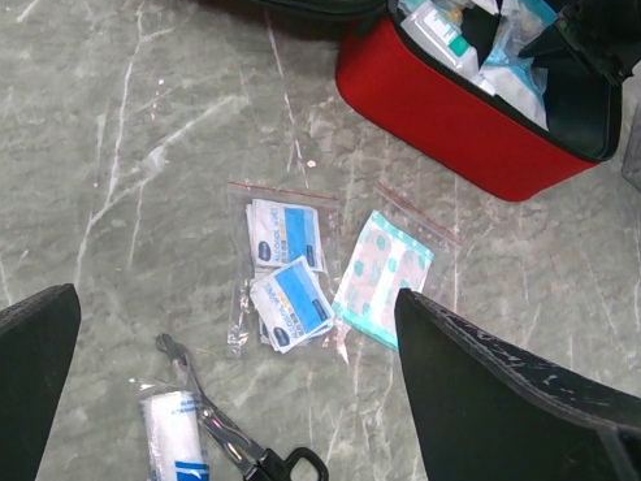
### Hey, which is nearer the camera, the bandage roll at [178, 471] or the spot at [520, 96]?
The bandage roll at [178, 471]

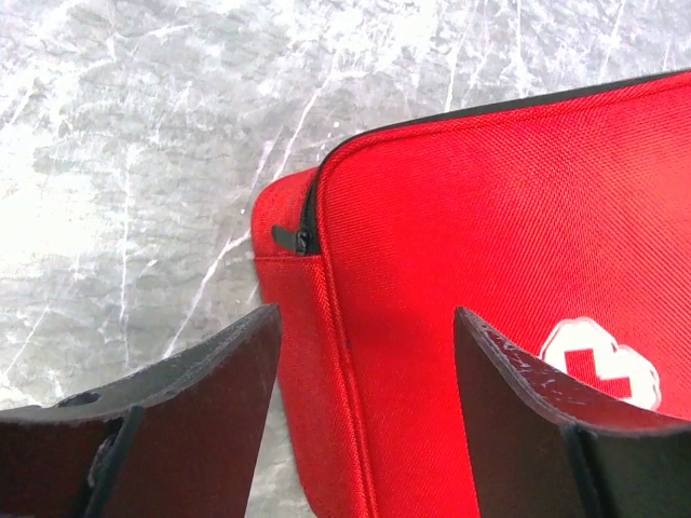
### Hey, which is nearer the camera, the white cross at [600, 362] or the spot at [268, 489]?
The white cross at [600, 362]

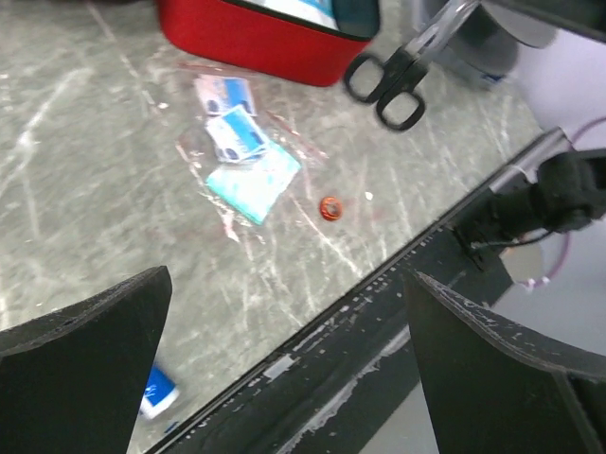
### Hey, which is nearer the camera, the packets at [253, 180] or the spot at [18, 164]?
The spot at [18, 164]

